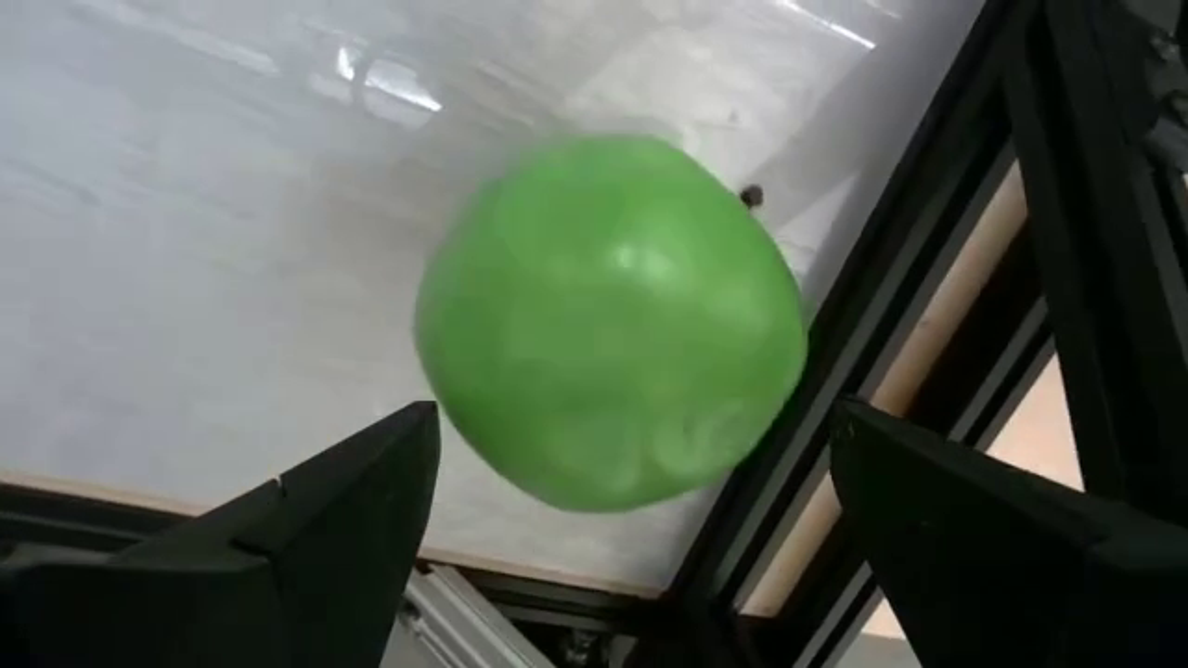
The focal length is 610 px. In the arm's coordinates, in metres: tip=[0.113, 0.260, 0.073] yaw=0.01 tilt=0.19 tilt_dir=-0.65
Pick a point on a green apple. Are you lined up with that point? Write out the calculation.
Green apple: pixel (609, 320)
Spot straight below the gripper: (648, 431)
Gap right in the image ≈ -0.007 m
Gap up in the image ≈ 0.021 m
Image right, in the arm's axes = (cos(yaw), sin(yaw)) = (cos(0.01), sin(0.01)) = (1.000, 0.010)
Image up, in the arm's axes = (-sin(yaw), cos(yaw)) = (-0.010, 1.000)
Move = gap right × image right + gap up × image up = -0.007 × (1.000, 0.010) + 0.021 × (-0.010, 1.000) = (-0.007, 0.021) m
New position = tip + move = (0.113, 0.260) + (-0.007, 0.021) = (0.106, 0.281) m
Distance to move = √((-0.007)² + 0.021²) = 0.022 m
Lined up (within 0.02 m)? 0.022 ≥ 0.02, so no
